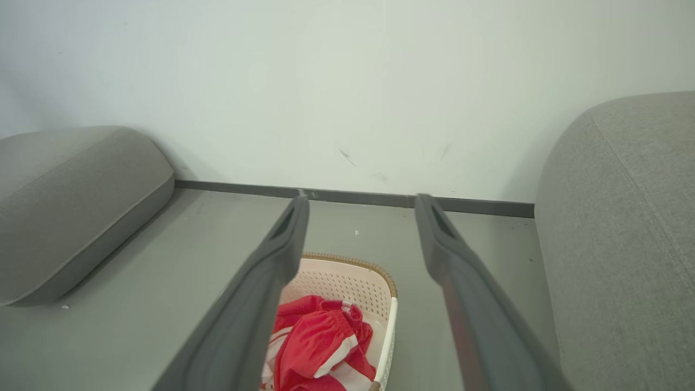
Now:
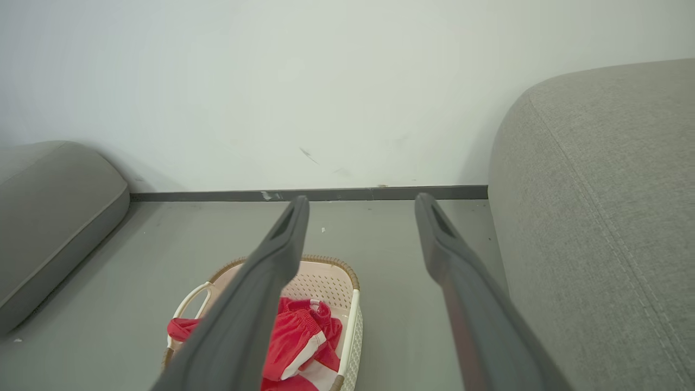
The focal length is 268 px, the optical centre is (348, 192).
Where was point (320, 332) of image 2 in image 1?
[353, 335]
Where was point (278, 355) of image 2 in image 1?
[312, 353]
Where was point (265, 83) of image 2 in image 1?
[315, 85]
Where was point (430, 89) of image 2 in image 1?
[483, 101]
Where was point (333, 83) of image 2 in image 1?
[382, 90]
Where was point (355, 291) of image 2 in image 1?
[393, 299]
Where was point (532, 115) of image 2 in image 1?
[597, 137]
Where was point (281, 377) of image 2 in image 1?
[314, 375]
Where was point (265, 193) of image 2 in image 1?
[301, 191]
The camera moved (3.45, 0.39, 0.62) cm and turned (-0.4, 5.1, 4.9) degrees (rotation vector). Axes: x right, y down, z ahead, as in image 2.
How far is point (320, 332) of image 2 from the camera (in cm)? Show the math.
Match in image 1: (353, 335)
Lens distortion: small
With the camera's turn undone = (353, 335) rotated by (0.4, -5.1, -4.9) degrees = (341, 333)
Parallax in x = 341 − 320 = 21 px
Pixels from centre = 341 − 348 = -7 px
Depth = (focal length × move right − pixels from centre × move ahead) ÷ parallax = (268 × 3.45 − (-7) × 0.62) ÷ 21 = (924.6 − (-4.34)) ÷ 21 = 928.94 ÷ 21 = 44.2 cm
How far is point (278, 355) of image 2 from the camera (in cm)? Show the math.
Match in image 1: (312, 353)
Lens distortion: small
With the camera's turn undone = (312, 353) rotated by (0.4, -5.1, -4.9) degrees = (302, 356)
Parallax in x = 302 − 278 = 24 px
Pixels from centre = 302 − 348 = -46 px
Depth = (focal length × move right − pixels from centre × move ahead) ÷ parallax = (268 × 3.45 − (-46) × 0.62) ÷ 24 = (924.6 − (-28.52)) ÷ 24 = 953.12 ÷ 24 = 39.7 cm
